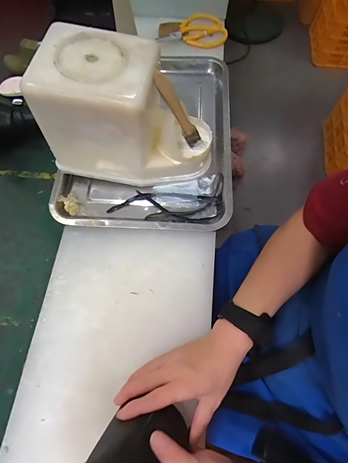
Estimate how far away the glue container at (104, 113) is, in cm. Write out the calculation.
Opposite edges: (38, 126), (209, 126)
Actual span ≈ 25.5 cm
Apparent span = 209 - 38 = 171 px
Focal length ≈ 260 px
Distance = focal length · actual span / apparent span = 260 · 25.5 / 171 = 38.8 cm
